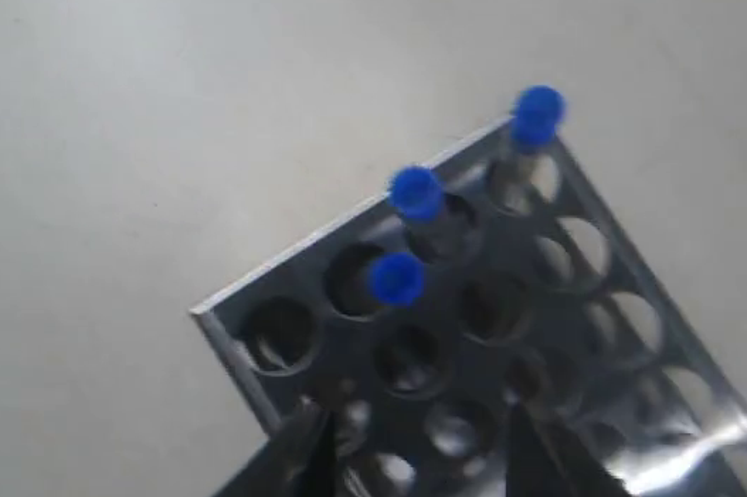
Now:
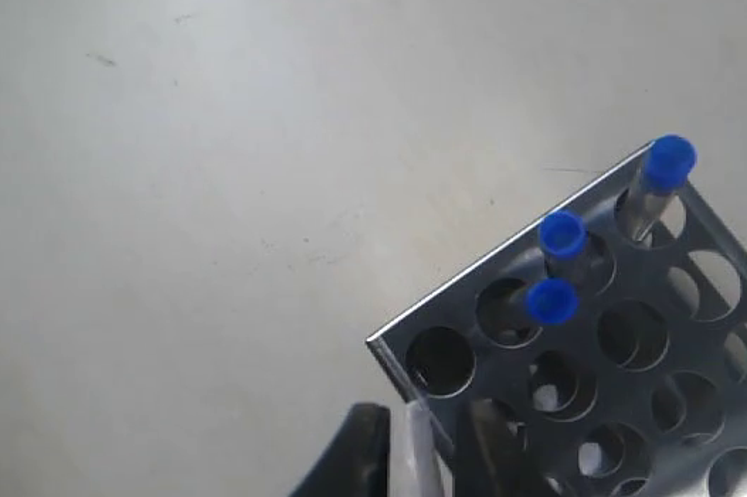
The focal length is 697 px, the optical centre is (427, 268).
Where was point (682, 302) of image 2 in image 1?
[550, 273]
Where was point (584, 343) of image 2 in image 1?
[443, 316]
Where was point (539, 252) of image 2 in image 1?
[398, 219]
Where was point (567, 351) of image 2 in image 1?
[425, 325]
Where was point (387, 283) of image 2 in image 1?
[246, 254]
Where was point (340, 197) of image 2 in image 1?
[194, 157]
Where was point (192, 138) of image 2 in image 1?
[18, 83]
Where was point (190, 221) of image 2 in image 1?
[14, 179]
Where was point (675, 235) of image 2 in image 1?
[548, 202]
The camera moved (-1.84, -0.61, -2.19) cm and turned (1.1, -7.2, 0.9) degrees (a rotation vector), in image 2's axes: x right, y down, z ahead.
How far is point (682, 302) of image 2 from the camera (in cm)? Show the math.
In image 1: (550, 273)
Lens distortion: small
Corrected for the turn = (550, 273) rotated by (-1.1, 7.2, -0.9) degrees = (643, 284)
Shift in x = 643 - 682 = -39 px
Pixels from centre = 643 - 427 = 216 px
Depth = (focal length * move right - pixels from centre * move ahead) / shift = (697 * (-1.84) - 216 * (-2.19)) / (-39) = (-1282.48 - (-473.04)) / (-39) = -809.44 / (-39) = 20.8 cm
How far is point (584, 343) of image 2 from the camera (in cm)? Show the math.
In image 1: (443, 316)
Lens distortion: small
Corrected for the turn = (443, 316) rotated by (-1.1, 7.2, -0.9) degrees = (532, 329)
Shift in x = 532 - 584 = -52 px
Pixels from centre = 532 - 427 = 105 px
Depth = (focal length * move right - pixels from centre * move ahead) / shift = (697 * (-1.84) - 105 * (-2.19)) / (-52) = (-1282.48 - (-229.95)) / (-52) = -1052.53 / (-52) = 20.2 cm
